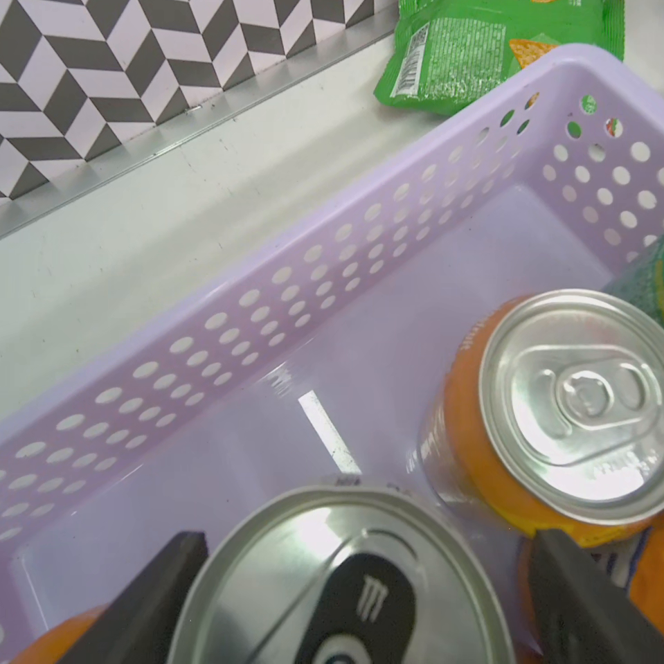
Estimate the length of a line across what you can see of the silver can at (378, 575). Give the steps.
Real span ≈ 4.8 cm
Edges: (198, 575), (485, 575)
Apparent span = 485 - 198 = 287 px
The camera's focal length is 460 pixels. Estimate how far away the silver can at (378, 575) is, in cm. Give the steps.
Distance from the camera = focal length * real span / apparent span = 460 * 4.8 / 287 = 7.7 cm
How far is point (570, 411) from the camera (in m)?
0.119
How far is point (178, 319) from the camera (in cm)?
16.4
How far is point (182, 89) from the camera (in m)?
0.293
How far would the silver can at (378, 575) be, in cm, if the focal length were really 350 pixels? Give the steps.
Distance from the camera = focal length * real span / apparent span = 350 * 4.8 / 287 = 5.9 cm
